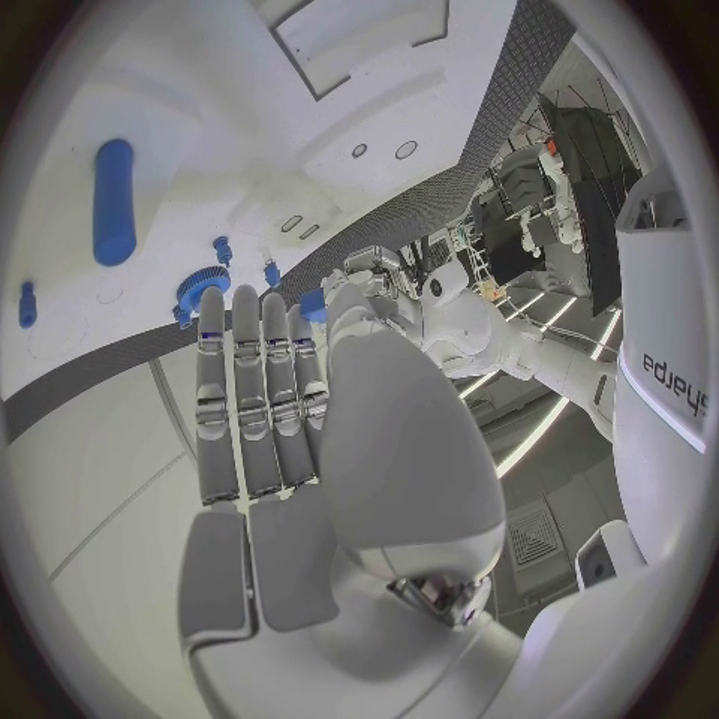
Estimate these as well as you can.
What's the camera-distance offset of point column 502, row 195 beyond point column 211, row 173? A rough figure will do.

About 140 cm further away.

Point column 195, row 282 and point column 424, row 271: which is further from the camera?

That's point column 424, row 271.

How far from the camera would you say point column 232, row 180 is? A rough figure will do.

Roughly 10 cm.

